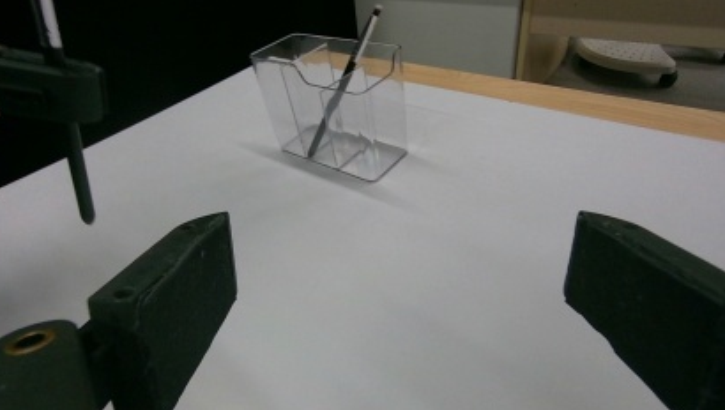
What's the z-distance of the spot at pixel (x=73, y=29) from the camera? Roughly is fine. 84 cm
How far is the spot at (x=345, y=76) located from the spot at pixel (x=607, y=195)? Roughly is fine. 23 cm
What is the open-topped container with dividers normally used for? It is normally used for holding pens, pencils and other stationery.
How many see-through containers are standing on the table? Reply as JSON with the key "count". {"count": 1}
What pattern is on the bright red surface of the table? The surface is plain white, not red.
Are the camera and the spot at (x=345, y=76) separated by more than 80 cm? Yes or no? No
